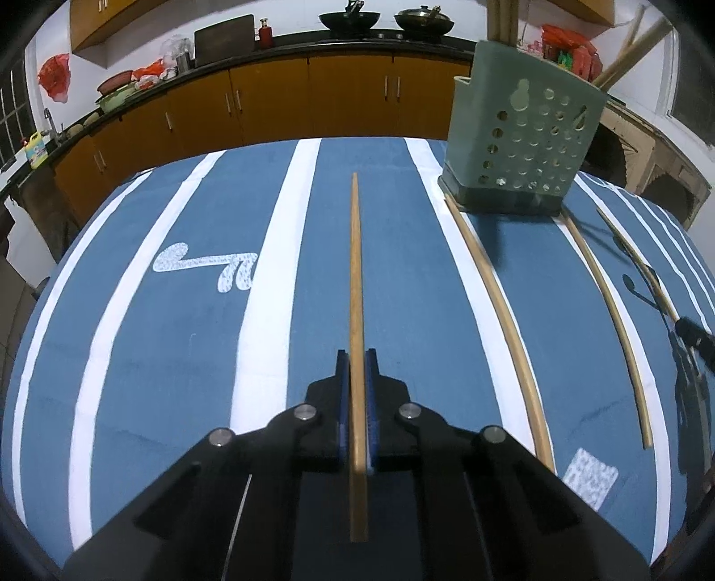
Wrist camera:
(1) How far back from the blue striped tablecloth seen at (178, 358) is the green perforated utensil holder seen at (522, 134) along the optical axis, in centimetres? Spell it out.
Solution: two centimetres
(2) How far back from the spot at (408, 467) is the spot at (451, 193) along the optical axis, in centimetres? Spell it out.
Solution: fifteen centimetres
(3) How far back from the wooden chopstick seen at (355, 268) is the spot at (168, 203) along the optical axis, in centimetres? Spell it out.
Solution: seven centimetres
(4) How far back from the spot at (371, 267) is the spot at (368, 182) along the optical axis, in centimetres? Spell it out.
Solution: six centimetres
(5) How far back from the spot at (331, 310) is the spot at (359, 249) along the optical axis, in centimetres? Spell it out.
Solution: three centimetres
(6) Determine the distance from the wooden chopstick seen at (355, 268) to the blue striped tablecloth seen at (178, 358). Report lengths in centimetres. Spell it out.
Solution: twelve centimetres
